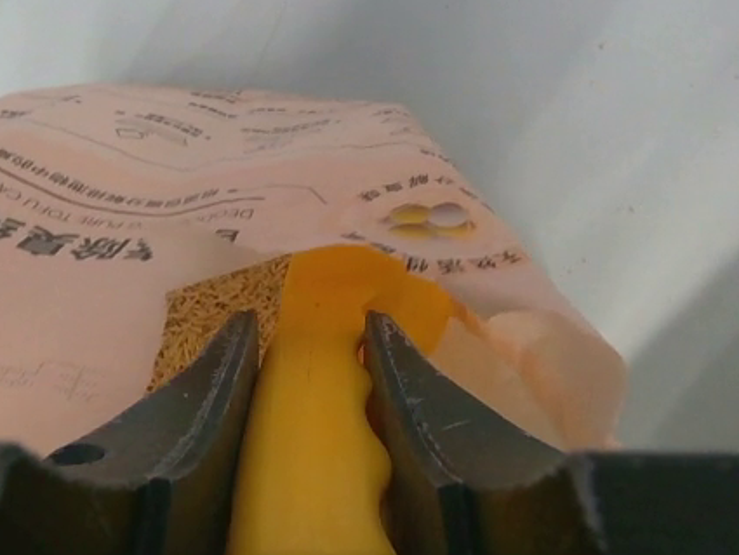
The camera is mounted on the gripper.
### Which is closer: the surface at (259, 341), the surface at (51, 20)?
That's the surface at (259, 341).

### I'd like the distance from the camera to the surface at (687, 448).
Close to 31.4 cm.

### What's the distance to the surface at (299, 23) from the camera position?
34.8 cm, roughly.

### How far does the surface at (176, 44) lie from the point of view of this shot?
Roughly 35.8 cm from the viewpoint.

